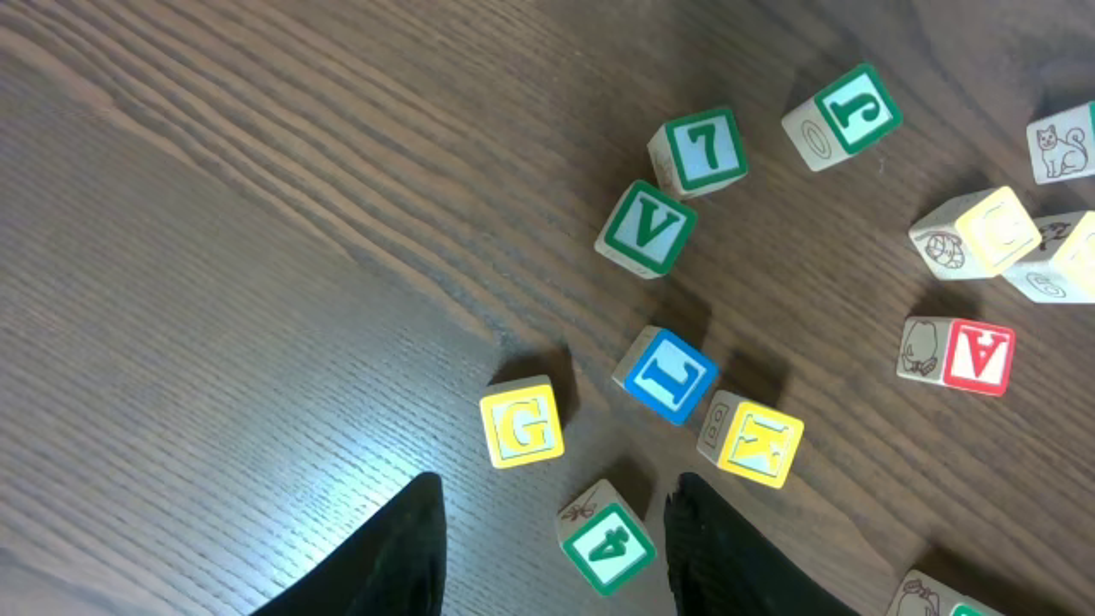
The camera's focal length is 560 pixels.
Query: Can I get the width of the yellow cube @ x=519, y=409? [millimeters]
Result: 30 millimeters
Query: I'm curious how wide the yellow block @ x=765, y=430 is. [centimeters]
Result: 2.9 centimeters
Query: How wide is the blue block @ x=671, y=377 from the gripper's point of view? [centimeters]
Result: 3.0 centimeters
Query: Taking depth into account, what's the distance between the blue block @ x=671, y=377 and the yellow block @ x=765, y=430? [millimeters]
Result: 46 millimeters
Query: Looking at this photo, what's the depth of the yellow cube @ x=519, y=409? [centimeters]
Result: 22.5 centimeters
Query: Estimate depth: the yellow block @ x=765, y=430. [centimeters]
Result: 23.0 centimeters
